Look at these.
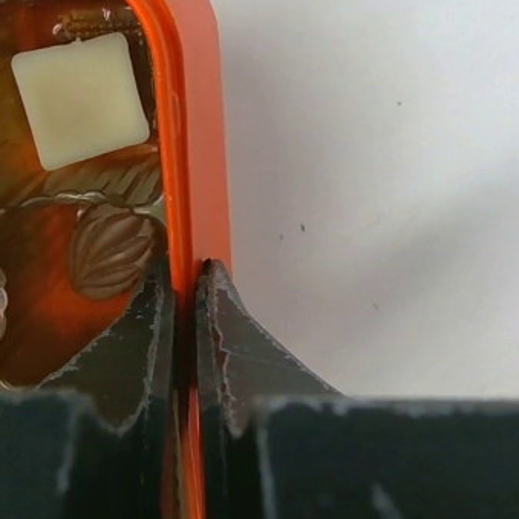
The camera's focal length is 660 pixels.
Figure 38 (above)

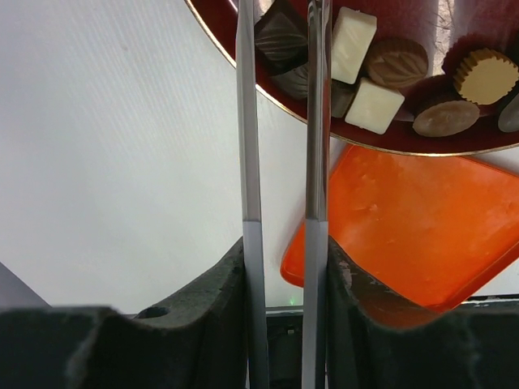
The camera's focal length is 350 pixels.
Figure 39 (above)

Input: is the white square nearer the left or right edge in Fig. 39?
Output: right
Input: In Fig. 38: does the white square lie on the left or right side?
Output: left
